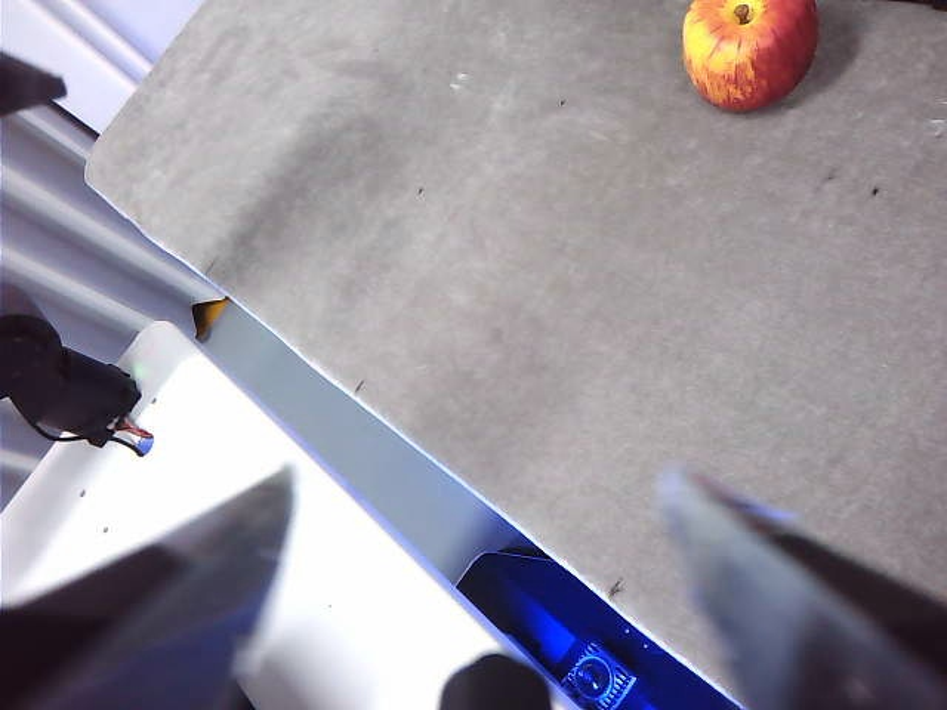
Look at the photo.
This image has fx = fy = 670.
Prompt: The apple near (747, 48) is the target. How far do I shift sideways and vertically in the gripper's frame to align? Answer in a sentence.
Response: The sideways and vertical offset from the gripper's axis to the apple near (747, 48) is 14.0 cm to the right and 9.5 cm up.

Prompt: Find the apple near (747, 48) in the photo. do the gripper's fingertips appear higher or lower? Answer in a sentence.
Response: The gripper's fingertips are lower in the photo.

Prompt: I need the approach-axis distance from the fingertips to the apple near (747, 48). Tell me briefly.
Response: The apple near (747, 48): 27.3 cm.

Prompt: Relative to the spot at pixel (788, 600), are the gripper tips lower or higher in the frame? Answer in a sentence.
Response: The gripper tips are higher in the frame.

